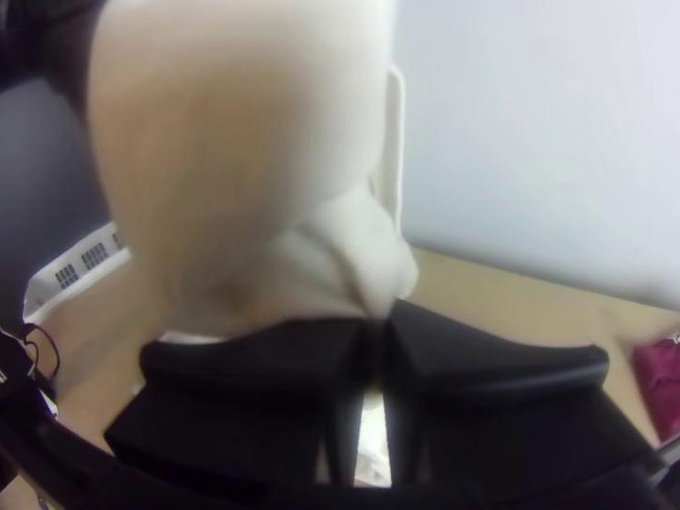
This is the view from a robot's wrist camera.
depth reading for the spot at column 551, row 47 - 33.0 centimeters
the spot at column 457, row 119/the spot at column 465, row 16 closer to camera - the spot at column 465, row 16
distance between the spot at column 465, row 16 and the spot at column 611, row 380 - 56.8 centimeters
